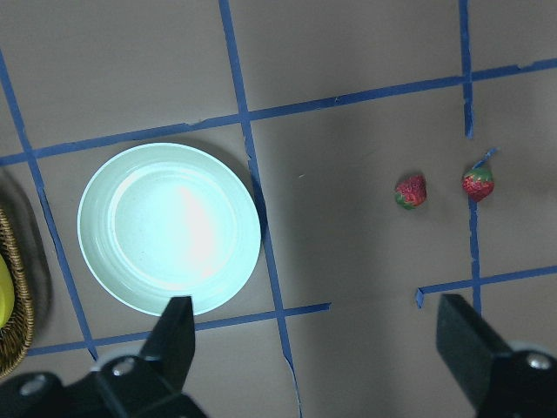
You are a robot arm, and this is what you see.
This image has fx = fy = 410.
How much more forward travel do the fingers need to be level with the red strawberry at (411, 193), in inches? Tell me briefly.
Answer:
Approx. 11.0 inches.
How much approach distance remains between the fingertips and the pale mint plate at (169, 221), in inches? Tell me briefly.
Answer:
Close to 11.5 inches.
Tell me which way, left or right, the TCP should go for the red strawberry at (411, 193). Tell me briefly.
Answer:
The red strawberry at (411, 193)? right.
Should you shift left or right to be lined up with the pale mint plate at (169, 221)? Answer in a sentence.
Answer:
I'm going with left.
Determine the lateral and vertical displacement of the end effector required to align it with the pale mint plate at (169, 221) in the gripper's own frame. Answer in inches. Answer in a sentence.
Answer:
You'd move 5.8 inches left and 1.5 inches down.
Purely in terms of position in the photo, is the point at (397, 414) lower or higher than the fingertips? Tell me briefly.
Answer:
The point at (397, 414) is lower in the photo.
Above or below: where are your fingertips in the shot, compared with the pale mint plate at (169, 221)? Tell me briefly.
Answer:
In the shot, the fingertips are below the pale mint plate at (169, 221).
